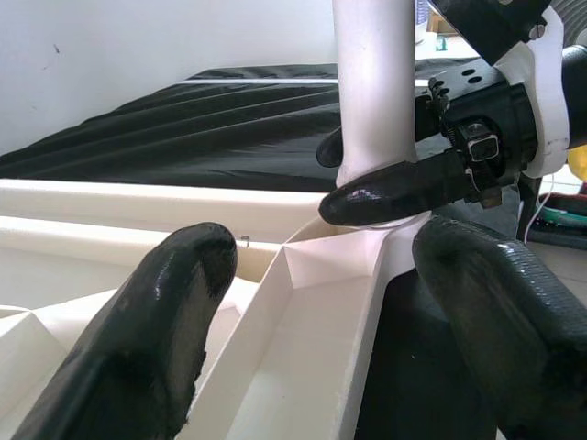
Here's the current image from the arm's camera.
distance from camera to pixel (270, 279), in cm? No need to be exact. Close to 18 cm.
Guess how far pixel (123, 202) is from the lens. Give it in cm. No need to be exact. 26 cm, roughly.
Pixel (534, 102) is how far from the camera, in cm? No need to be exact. Estimated at 15 cm.
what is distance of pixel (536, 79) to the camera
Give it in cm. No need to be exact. It's about 15 cm away.
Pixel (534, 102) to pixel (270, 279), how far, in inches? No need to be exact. Around 5 in, point to point.
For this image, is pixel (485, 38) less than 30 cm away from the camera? Yes
